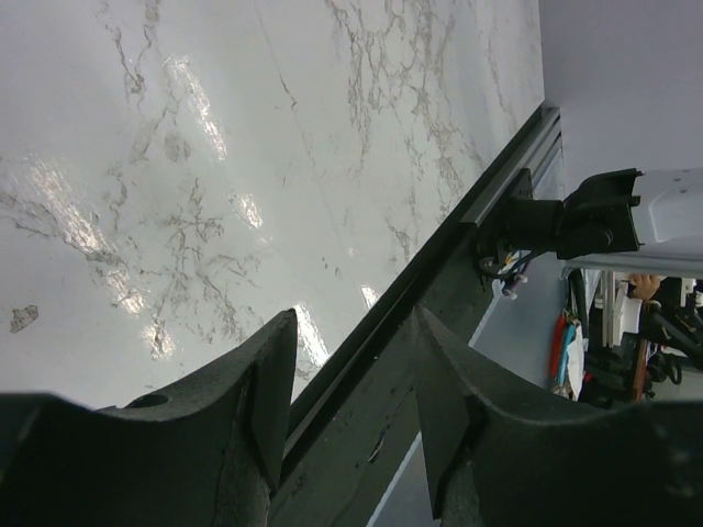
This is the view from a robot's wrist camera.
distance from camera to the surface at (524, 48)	0.56 m.
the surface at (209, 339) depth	0.22 m.
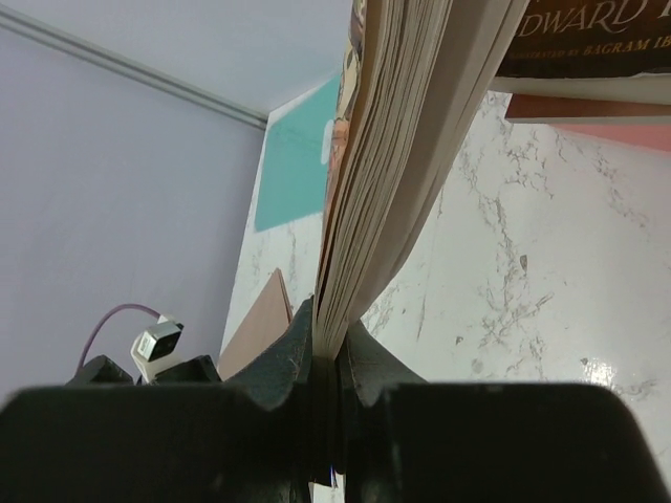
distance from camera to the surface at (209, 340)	0.97 m.
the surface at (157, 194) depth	0.89 m.
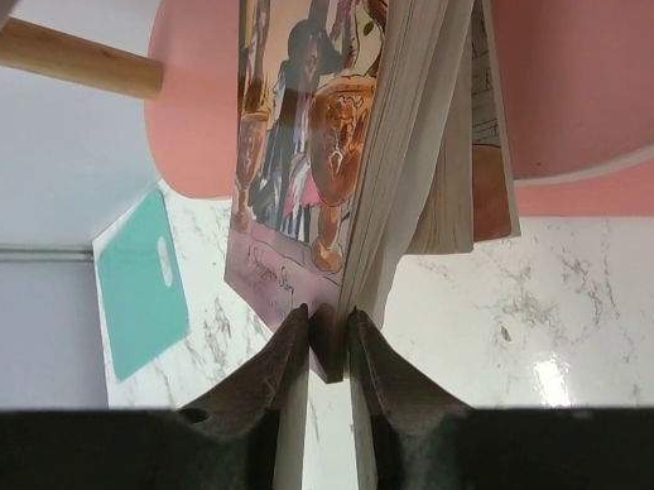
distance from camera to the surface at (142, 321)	0.83 m.
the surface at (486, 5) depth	0.17 m.
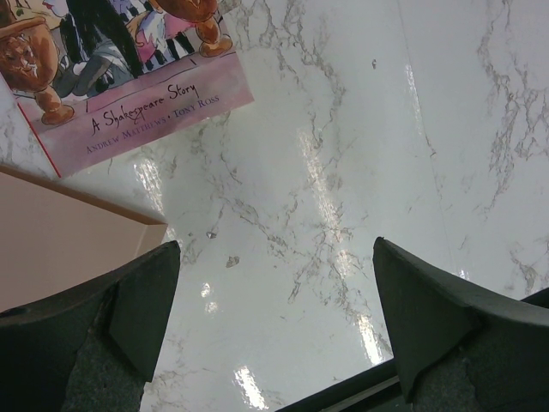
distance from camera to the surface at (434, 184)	0.26 m.
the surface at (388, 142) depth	0.25 m.
